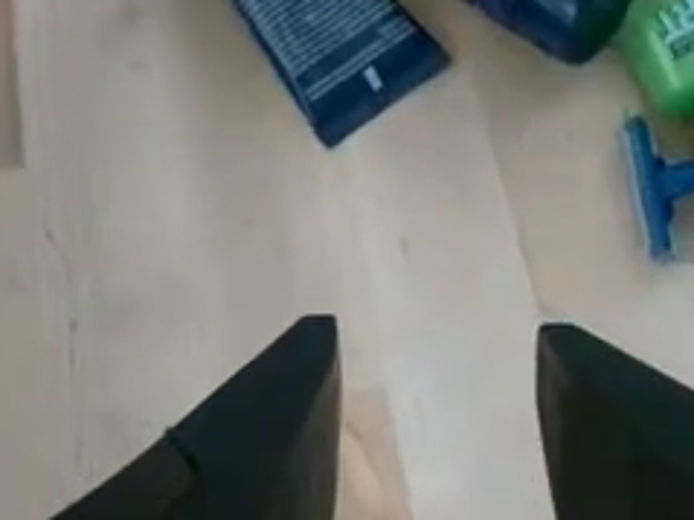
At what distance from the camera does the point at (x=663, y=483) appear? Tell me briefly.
The camera is separated from the point at (x=663, y=483) by 0.073 m.
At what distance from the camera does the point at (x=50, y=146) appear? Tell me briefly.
The camera is separated from the point at (x=50, y=146) by 0.267 m.
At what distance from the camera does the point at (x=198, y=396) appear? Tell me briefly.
The camera is separated from the point at (x=198, y=396) by 0.244 m.
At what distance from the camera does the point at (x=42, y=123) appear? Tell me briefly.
The camera is separated from the point at (x=42, y=123) by 0.269 m.
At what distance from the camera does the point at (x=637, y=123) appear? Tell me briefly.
The camera is separated from the point at (x=637, y=123) by 0.258 m.
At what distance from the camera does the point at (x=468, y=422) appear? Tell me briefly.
The camera is separated from the point at (x=468, y=422) by 0.242 m.
